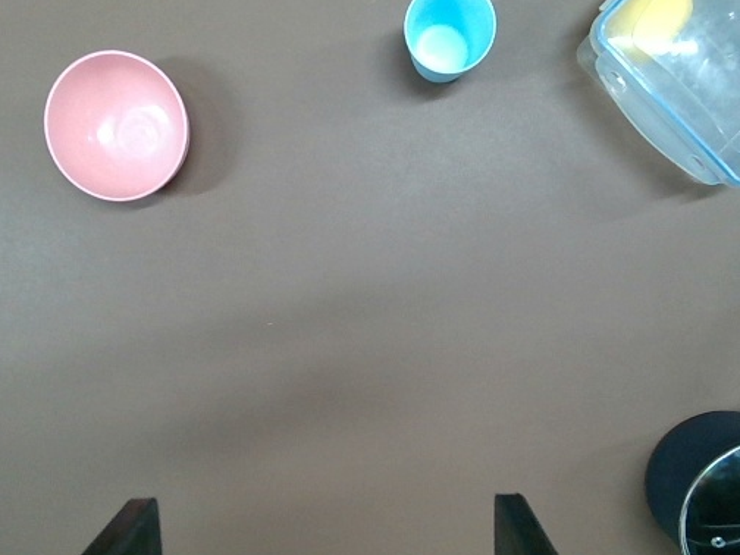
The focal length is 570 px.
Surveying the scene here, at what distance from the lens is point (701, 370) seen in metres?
0.585

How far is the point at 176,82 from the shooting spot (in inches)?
22.52

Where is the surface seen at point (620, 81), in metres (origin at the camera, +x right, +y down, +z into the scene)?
(0.218, -0.170, 0.497)

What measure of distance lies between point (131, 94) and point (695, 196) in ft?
1.864

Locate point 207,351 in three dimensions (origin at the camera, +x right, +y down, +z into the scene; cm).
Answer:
(-17.3, 7.9, 60.2)

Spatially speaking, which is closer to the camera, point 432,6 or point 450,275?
point 432,6

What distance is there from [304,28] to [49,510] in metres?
0.595

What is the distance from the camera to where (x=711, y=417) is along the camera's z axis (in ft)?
1.893

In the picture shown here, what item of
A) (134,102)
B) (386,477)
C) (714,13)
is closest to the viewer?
(714,13)

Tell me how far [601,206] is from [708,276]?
0.434ft

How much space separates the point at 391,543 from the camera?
62.0cm

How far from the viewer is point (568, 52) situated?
0.555 m

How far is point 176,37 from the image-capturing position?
1.859 feet

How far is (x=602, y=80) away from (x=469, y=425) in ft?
1.185

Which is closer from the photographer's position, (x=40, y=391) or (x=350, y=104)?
(x=350, y=104)

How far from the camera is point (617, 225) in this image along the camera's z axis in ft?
1.875

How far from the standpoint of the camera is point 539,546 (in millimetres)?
118

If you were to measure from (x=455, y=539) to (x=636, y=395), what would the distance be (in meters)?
0.249

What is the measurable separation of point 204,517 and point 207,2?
0.543 metres

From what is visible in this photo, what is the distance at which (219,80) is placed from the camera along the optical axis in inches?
22.44

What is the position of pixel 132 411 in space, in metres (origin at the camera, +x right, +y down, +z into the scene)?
(-0.259, 0.147, 0.613)

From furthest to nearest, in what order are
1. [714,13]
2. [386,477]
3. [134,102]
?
[386,477] > [134,102] > [714,13]
